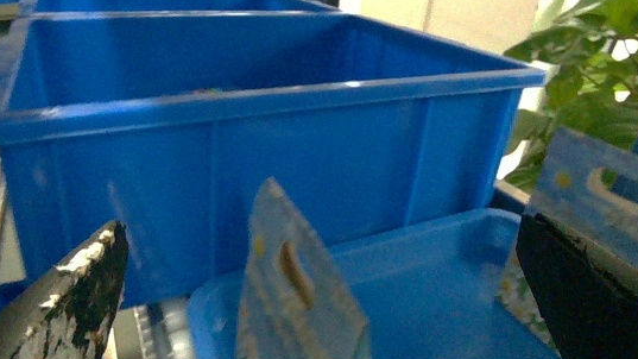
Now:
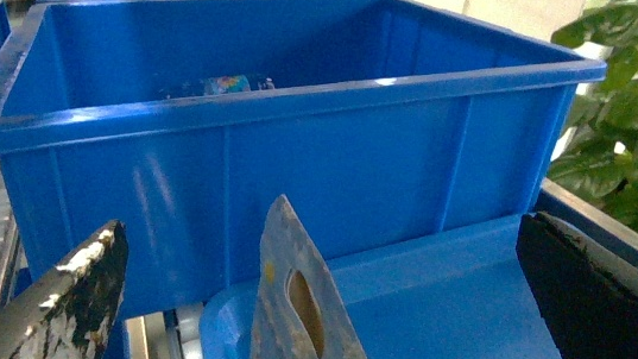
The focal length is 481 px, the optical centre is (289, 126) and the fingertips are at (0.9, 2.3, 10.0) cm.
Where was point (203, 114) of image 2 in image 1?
[193, 110]
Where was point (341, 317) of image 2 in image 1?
[328, 268]
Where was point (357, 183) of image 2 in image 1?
[330, 179]
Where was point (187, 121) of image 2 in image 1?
[179, 117]
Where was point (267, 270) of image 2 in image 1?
[257, 245]
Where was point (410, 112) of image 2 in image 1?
[377, 112]
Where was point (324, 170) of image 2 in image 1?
[301, 166]
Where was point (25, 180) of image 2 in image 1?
[25, 173]
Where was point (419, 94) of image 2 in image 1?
[384, 95]
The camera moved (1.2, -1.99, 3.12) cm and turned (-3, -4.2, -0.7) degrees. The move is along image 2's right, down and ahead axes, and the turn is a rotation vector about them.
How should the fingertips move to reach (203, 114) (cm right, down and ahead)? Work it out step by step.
In image 1: (193, 110)
Lens distortion: small
Without the rotation = (193, 110) rotated by (3, 4.2, 0.7) degrees = (229, 84)
Disparity in y = 84 - 114 = -30 px
Pixels from centre = 84 - 126 = -42 px
Depth = (focal length * move down - pixels from centre * move ahead) / disparity = (481 * (-1.99) - (-42) * 3.12) / (-30) = (-957.19 - (-131.04)) / (-30) = -826.15 / (-30) = 27.5 cm
Right of the camera = (x - centre x) * depth / focal length = (203 - 289) * 27.5 / 481 = -4.9 cm
Down from the camera = (y - centre y) * depth / focal length = (114 - 126) * 27.5 / 481 = -0.7 cm
From the fingertips = (right, down, depth) - fingertips = (-4.9, -0.7, 27.5) - (0.9, 2.3, 10.0) = (-5.8, -3.0, 17.5) cm
Between the fingers? no
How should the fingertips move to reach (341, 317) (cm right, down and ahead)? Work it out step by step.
In image 1: (328, 268)
Lens distortion: small
Without the rotation = (328, 268) rotated by (3, 4.2, 0.7) degrees = (361, 243)
Disparity in y = 243 - 317 = -74 px
Pixels from centre = 243 - 126 = 117 px
Depth = (focal length * move down - pixels from centre * move ahead) / disparity = (481 * (-1.99) - 117 * 3.12) / (-74) = (-957.19 - 365.04) / (-74) = -1322.23 / (-74) = 17.9 cm
Right of the camera = (x - centre x) * depth / focal length = (341 - 289) * 17.9 / 481 = 1.9 cm
Down from the camera = (y - centre y) * depth / focal length = (317 - 126) * 17.9 / 481 = 7.1 cm
From the fingertips = (right, down, depth) - fingertips = (1.9, 7.1, 17.9) - (0.9, 2.3, 10.0) = (1.0, 4.8, 7.9) cm
Between the fingers? no
